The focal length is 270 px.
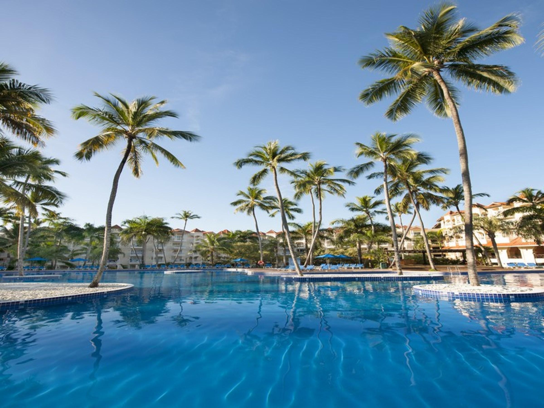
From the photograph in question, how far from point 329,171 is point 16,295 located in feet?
71.3

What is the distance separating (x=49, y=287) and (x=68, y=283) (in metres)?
3.42

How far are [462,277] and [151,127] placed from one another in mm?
23261

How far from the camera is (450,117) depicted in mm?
15023

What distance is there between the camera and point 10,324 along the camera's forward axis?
22.7ft

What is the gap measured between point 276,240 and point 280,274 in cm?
2842

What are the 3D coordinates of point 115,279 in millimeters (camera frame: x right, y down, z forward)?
(-13438, 6462, 23547)

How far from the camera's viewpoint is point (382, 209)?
3700 centimetres

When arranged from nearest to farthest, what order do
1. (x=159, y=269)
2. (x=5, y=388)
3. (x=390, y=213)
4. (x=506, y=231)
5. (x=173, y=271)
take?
1. (x=5, y=388)
2. (x=390, y=213)
3. (x=506, y=231)
4. (x=173, y=271)
5. (x=159, y=269)

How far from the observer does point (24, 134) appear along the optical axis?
36.2 feet

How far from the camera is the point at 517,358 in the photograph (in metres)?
4.44

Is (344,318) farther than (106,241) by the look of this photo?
No

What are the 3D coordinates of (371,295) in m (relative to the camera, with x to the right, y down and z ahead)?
(4.25, 3.91, 11.73)

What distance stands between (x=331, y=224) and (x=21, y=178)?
33.5 meters

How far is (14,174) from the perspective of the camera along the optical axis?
14688 millimetres

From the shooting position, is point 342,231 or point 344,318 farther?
point 342,231

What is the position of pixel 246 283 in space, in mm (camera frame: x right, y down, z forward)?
(-1810, 5526, 19156)

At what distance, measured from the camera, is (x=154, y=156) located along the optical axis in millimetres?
16094

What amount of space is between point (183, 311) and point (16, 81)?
10.6 meters

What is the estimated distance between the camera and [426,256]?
1601 inches

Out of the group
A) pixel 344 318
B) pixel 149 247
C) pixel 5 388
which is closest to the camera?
pixel 5 388

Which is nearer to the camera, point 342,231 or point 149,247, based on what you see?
point 342,231

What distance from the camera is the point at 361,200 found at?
36.3 m
